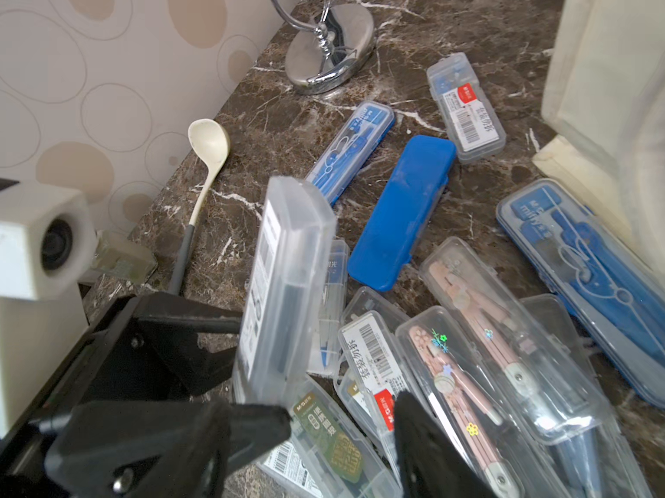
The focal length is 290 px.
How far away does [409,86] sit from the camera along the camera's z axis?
1.200 ft

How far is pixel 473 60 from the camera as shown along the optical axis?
341mm

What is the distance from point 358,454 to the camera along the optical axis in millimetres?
222

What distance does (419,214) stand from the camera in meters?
0.28

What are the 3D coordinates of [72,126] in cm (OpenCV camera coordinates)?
(-40.7, -17.9, 42.0)

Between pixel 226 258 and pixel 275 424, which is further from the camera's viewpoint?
pixel 226 258

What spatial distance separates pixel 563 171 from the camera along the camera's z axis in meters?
0.26

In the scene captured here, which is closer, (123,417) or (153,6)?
(123,417)

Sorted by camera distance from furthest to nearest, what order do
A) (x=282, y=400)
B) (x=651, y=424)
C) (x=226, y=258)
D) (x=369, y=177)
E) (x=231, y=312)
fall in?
(x=226, y=258) > (x=369, y=177) > (x=651, y=424) > (x=231, y=312) > (x=282, y=400)

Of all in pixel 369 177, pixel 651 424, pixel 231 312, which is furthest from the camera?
pixel 369 177

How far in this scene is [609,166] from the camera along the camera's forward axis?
204 mm

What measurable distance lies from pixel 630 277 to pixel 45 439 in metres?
0.33

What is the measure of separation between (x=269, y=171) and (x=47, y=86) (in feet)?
1.11

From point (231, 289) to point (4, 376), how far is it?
27.2 cm

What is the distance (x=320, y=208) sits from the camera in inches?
3.77

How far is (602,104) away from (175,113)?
585 millimetres

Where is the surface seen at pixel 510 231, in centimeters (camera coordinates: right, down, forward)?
(14.8, -1.4, 25.7)

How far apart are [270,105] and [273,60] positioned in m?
0.10

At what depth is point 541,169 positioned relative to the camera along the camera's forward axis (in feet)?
0.89

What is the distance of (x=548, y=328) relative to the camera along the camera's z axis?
0.22m

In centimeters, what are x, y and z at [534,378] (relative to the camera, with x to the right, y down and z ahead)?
(12.8, 7.7, 19.9)

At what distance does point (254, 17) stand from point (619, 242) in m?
0.64

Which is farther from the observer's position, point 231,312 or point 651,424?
point 651,424
